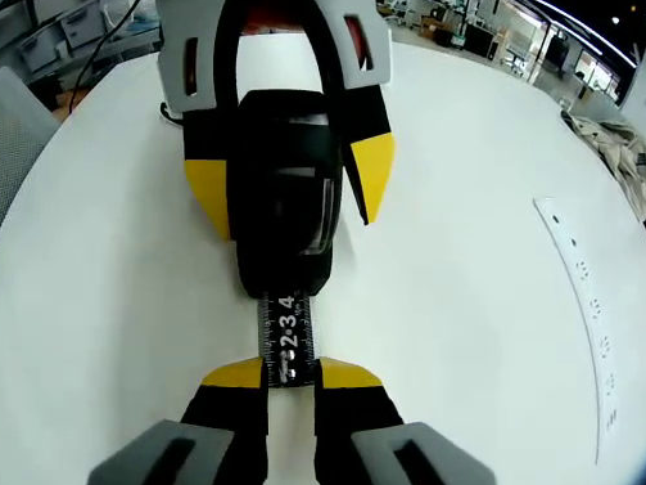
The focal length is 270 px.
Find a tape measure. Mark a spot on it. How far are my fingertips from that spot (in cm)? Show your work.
Where the fingertips would meet: at (302, 356), depth ≈ 12.5 cm
Tape measure: at (284, 313), depth ≈ 12.5 cm
Ahead = object depth - fingertip depth = 12.5 - 12.5 = 0.0 cm
Right of the fingertips ≈ -0.9 cm
Down from the fingertips ≈ -2.3 cm
Distance = √(ahead² + right² + down²) = √(0.0² + (-0.9)² + (-2.3)²) = 2.5 cm
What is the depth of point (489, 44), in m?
2.812
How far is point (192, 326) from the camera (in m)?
0.133
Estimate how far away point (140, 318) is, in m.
0.133
